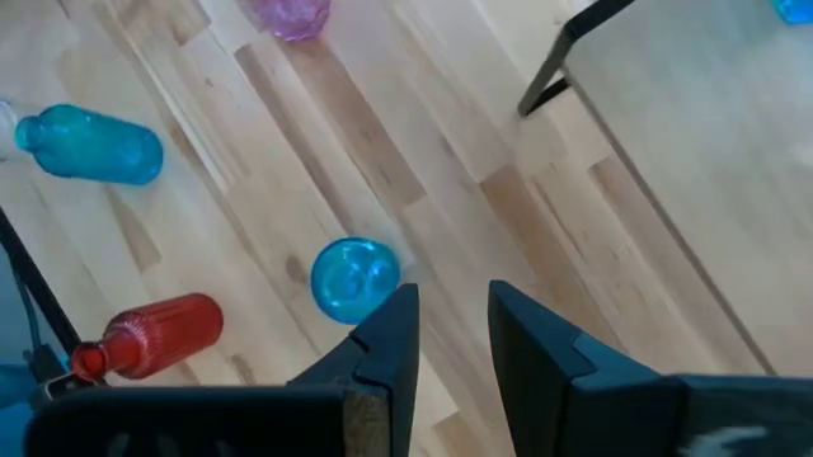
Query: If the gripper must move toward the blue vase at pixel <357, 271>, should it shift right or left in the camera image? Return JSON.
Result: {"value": "left"}
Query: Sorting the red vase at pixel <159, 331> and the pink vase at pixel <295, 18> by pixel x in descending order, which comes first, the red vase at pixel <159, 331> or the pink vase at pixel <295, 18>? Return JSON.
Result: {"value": "the pink vase"}
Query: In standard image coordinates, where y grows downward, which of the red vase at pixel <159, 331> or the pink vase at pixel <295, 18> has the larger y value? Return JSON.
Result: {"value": "the red vase"}
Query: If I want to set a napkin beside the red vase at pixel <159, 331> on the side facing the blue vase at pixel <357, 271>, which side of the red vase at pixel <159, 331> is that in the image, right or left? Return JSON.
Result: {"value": "right"}
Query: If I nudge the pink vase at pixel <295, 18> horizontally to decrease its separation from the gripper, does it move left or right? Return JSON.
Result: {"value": "right"}
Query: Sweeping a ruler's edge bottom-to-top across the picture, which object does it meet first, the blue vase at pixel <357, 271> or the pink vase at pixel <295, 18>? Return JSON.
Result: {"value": "the blue vase"}
